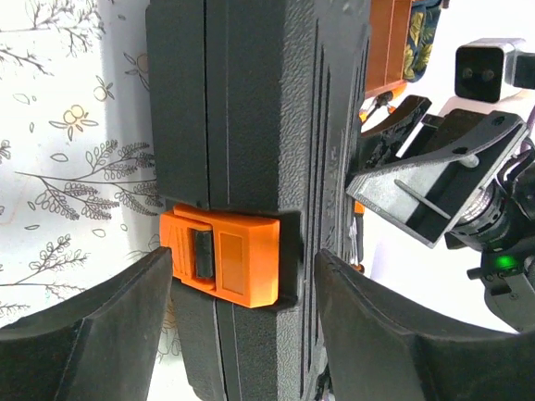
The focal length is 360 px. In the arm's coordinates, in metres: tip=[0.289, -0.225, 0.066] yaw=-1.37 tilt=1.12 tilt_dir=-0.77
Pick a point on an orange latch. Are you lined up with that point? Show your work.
Orange latch: at (244, 279)
Where the gripper would land if it went straight down: (241, 254)
Error right in the picture ≈ -0.011 m
Error up in the picture ≈ -0.004 m
Picture right, in the arm's axes = (cos(yaw), sin(yaw)) = (cos(-1.37), sin(-1.37)) = (0.199, -0.980)
Picture up, in the arm's axes = (-sin(yaw), cos(yaw)) = (0.980, 0.199)
Move = error right × picture right + error up × picture up = -0.011 × (0.199, -0.980) + (-0.004) × (0.980, 0.199) = (-0.006, 0.010) m
New position = tip + move = (0.289, -0.225) + (-0.006, 0.010) = (0.283, -0.215) m
Distance to move = √((-0.006)² + 0.010²) = 0.012 m
Lined up (within 0.02 m)? 0.012 < 0.02, so yes
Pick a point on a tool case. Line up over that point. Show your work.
Tool case: at (257, 63)
Where the gripper would land if it went straight down: (241, 254)
Error right in the picture ≈ -0.004 m
Error up in the picture ≈ 0.073 m
Picture right, in the arm's axes = (cos(yaw), sin(yaw)) = (cos(-1.37), sin(-1.37)) = (0.199, -0.980)
Picture up, in the arm's axes = (-sin(yaw), cos(yaw)) = (0.980, 0.199)
Move = error right × picture right + error up × picture up = -0.004 × (0.199, -0.980) + 0.073 × (0.980, 0.199) = (0.071, 0.018) m
New position = tip + move = (0.289, -0.225) + (0.071, 0.018) = (0.360, -0.207) m
Distance to move = √(0.071² + 0.018²) = 0.073 m
Lined up to begin with (within 0.02 m)? 0.073 ≥ 0.02, so no
